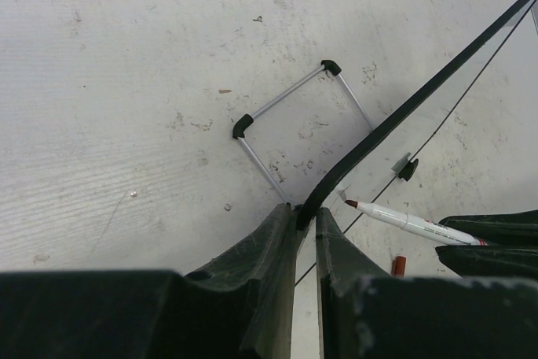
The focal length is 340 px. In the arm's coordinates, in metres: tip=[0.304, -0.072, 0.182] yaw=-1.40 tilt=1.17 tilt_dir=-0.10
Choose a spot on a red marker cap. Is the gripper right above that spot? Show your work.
Red marker cap: pixel (399, 265)
Spot straight below the gripper: (203, 227)
Error right in the picture ~ 0.229 m
Error up in the picture ~ -0.036 m
Picture right, in the arm's axes = (cos(yaw), sin(yaw)) = (cos(-1.40), sin(-1.40)) = (0.170, -0.985)
Picture up, in the arm's axes = (-sin(yaw), cos(yaw)) = (0.985, 0.170)
Move = error right * picture right + error up * picture up = 0.229 * (0.170, -0.985) + (-0.036) * (0.985, 0.170) = (0.003, -0.232) m
New position = tip + move = (0.304, -0.072) + (0.003, -0.232) = (0.307, -0.304) m
Distance to move = sqrt(0.003**2 + (-0.232)**2) = 0.232 m
Lined up (within 0.02 m)? 0.232 >= 0.02, so no
